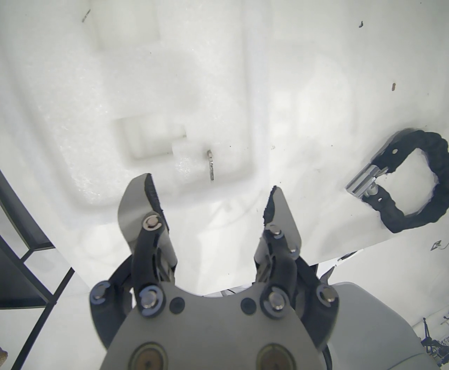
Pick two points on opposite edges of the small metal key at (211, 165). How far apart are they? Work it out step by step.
True size ≈ 3.8 cm
Endpoints: (209, 149), (213, 181)
Apparent size = sqrt((213 - 209)^2 + (181 - 149)^2) = 32 px
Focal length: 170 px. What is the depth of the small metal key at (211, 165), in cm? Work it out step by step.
Depth = focal length * true size / apparent size = 170 * 3.8 / 32 = 20.2 cm
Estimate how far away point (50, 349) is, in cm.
141.0
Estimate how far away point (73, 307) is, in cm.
121.0
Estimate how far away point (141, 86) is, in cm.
13.4
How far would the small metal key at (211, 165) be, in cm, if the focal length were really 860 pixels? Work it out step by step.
Depth = focal length * true size / apparent size = 860 * 3.8 / 32 = 102.1 cm
